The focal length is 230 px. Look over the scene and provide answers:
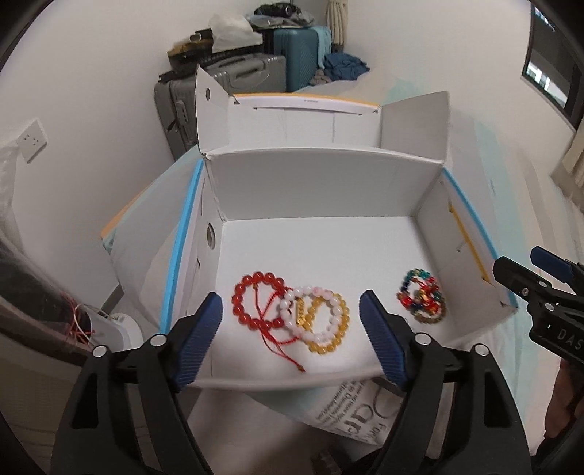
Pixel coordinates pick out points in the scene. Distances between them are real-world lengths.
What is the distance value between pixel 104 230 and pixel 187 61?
54.8 centimetres

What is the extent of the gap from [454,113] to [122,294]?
1763 mm

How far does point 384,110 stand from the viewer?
420mm

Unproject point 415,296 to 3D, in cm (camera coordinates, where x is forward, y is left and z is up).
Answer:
(26.6, -17.0, -7.7)

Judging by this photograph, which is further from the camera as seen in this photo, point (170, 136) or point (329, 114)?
point (170, 136)

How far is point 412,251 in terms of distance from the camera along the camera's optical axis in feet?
1.031

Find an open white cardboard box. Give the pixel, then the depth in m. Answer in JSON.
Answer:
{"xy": [321, 190], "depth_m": 0.300}

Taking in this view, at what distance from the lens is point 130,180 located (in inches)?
25.45

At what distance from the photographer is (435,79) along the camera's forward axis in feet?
2.425

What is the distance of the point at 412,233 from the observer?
1.102 ft

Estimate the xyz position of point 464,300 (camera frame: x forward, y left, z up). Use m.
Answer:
(0.230, -0.238, -0.082)

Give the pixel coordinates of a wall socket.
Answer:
[33, 140]

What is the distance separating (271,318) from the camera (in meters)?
0.253

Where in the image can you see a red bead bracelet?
[255,303]

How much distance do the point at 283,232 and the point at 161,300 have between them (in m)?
0.205

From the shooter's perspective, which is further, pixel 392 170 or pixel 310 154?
pixel 392 170

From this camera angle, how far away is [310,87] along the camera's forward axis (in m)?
0.746

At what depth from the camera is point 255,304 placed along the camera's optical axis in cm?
25.8

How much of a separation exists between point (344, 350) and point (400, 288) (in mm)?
117

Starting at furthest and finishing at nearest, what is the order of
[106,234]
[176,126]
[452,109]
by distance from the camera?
1. [452,109]
2. [176,126]
3. [106,234]
